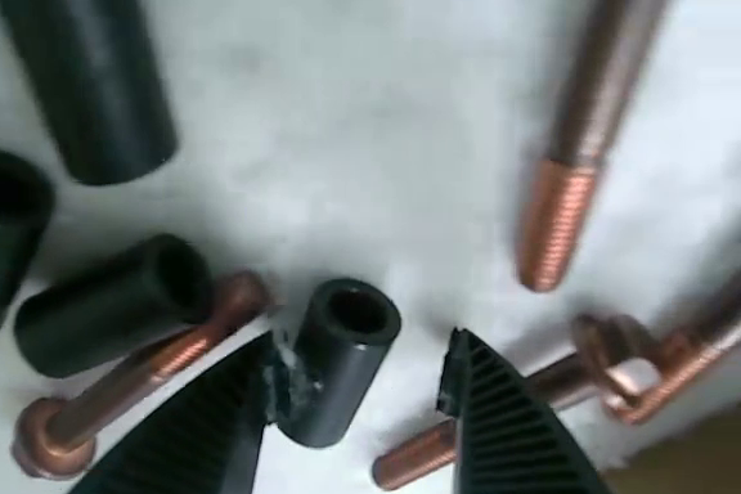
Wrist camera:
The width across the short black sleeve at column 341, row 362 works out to 0.019 meters.
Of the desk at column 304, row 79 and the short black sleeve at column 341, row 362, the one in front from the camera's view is the desk.
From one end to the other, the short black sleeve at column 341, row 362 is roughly 0.042 meters.
